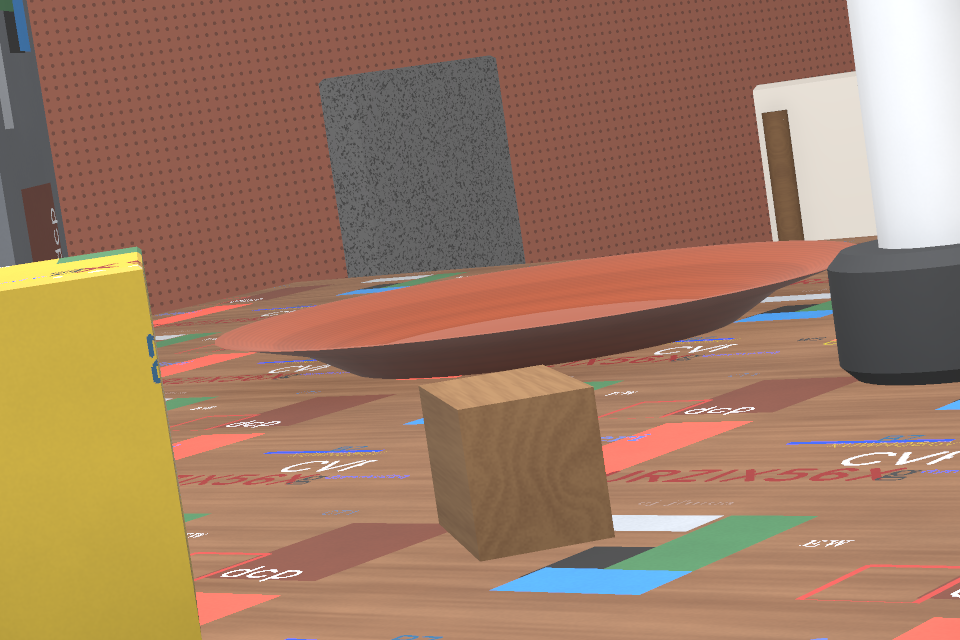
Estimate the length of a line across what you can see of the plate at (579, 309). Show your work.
Real span ≈ 17.5 cm
Opposite edges: (274, 353), (807, 277)
Span in the image = sqrt((807 - 274)^2 + (353 - 277)^2) = 538 px
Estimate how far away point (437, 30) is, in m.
4.763
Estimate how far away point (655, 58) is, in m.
5.061
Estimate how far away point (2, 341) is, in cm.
44.7
